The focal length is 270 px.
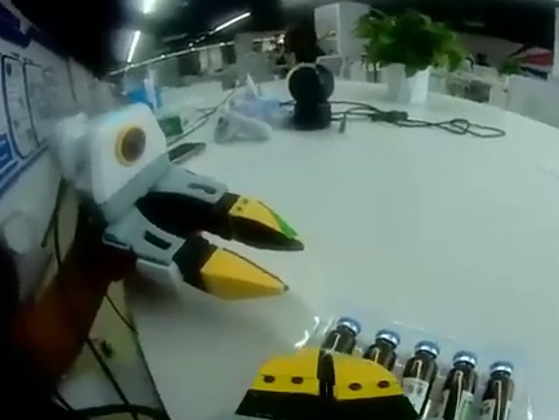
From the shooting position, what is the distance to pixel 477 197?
0.263m

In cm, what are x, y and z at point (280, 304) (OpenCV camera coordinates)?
(-0.1, 6.8, 18.9)

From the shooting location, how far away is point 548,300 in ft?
0.415

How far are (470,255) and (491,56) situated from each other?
4980 millimetres

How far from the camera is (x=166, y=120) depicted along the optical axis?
0.676 m

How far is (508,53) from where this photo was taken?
2.700 m

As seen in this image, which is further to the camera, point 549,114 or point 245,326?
point 549,114

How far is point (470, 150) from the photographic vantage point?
391 mm

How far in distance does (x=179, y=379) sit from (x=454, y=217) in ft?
0.941

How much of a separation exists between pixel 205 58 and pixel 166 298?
5726 mm

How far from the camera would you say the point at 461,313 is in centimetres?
14.8

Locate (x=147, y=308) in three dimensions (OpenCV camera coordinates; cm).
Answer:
(-11.6, 8.0, 20.1)

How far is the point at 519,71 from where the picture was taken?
8.727 feet

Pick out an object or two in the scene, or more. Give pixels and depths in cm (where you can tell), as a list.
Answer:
- white table (488, 224): 21.9 cm
- potted plant (411, 36): 60.1 cm
- cord (424, 124)

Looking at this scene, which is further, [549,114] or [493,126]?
[549,114]

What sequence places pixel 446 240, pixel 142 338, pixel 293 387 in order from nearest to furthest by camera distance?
pixel 293 387, pixel 142 338, pixel 446 240

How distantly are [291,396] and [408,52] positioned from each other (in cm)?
84.9

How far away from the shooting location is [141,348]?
0.167 metres
